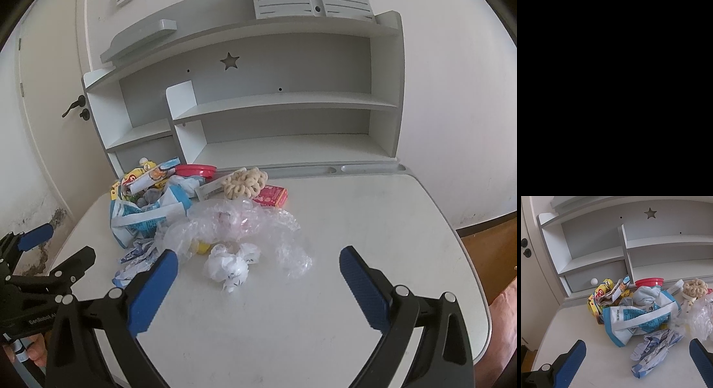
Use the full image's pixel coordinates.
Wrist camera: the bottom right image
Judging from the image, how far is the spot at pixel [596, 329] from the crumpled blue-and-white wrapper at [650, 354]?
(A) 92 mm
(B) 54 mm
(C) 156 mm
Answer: C
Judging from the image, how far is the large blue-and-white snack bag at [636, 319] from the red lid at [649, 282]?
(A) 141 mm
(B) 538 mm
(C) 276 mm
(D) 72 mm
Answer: A
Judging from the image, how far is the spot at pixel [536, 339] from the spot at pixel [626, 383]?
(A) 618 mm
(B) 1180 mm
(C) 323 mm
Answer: B
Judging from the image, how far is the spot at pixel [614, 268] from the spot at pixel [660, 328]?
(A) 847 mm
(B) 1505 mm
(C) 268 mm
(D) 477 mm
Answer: C
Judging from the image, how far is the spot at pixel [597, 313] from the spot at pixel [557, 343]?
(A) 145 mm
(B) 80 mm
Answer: A
